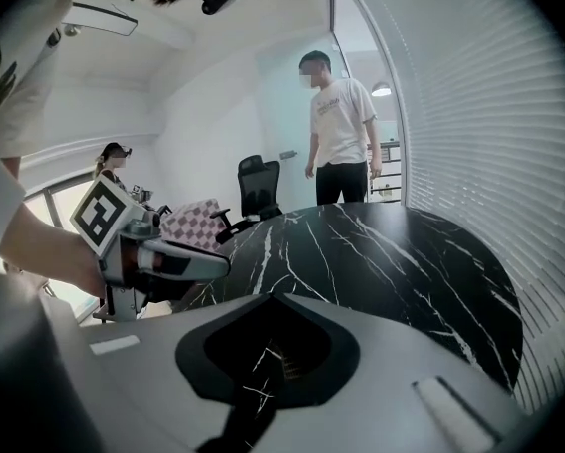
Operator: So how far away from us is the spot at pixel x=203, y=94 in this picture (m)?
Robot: 1.47 meters.
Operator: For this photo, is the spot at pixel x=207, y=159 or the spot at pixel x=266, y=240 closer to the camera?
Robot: The spot at pixel x=266, y=240.
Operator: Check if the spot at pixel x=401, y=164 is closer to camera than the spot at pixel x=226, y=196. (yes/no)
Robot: Yes.
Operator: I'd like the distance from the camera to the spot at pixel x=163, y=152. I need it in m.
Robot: 2.00 meters.
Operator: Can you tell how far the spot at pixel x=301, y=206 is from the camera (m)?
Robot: 1.78 meters.
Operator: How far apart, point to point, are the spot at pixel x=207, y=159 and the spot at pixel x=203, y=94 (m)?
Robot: 0.92 meters.
